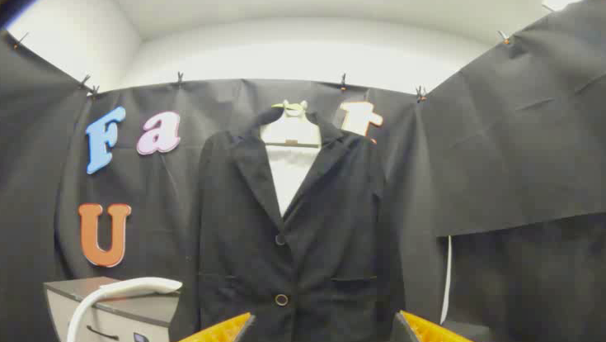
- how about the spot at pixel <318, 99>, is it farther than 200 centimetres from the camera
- No.
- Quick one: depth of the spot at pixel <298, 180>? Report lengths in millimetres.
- 555 millimetres.
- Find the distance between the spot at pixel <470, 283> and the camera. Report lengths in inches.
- 27.2 inches.
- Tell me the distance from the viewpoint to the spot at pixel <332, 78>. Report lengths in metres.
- 1.377 metres.
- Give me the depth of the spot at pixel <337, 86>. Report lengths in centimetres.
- 123.9 centimetres.
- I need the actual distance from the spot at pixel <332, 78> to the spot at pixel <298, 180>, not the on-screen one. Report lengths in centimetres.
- 103.8 centimetres.
